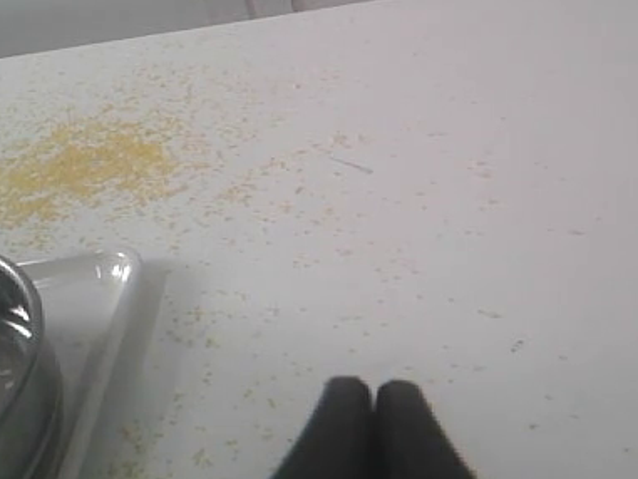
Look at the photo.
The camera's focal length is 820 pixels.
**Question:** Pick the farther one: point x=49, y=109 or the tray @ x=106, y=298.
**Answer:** Point x=49, y=109

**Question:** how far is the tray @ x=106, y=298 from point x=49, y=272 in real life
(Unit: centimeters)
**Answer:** 5.0 centimeters

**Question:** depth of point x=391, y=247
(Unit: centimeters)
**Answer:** 42.8 centimeters

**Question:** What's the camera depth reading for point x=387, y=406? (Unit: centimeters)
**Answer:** 10.7 centimeters

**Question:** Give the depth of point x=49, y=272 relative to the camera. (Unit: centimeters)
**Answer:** 46.9 centimeters

